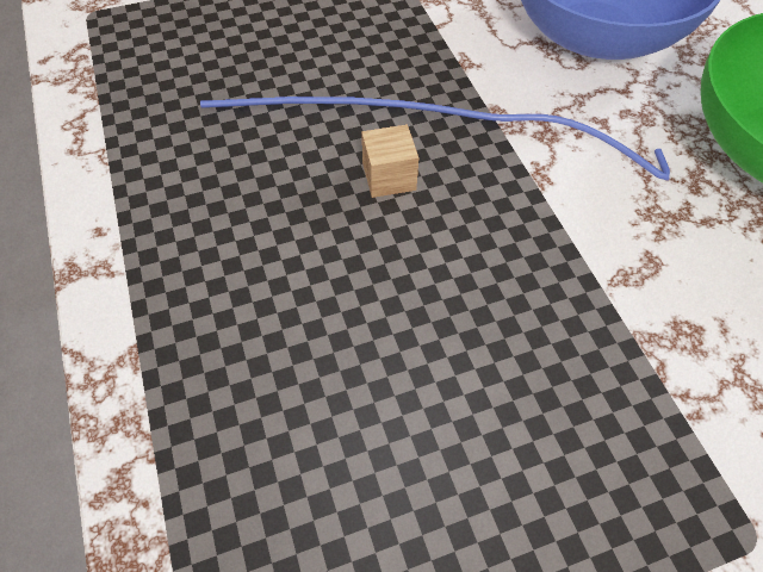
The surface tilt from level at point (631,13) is 7 deg.
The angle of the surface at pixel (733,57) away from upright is 33 deg.
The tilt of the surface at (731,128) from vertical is 4 deg.
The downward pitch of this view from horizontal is 58 deg.
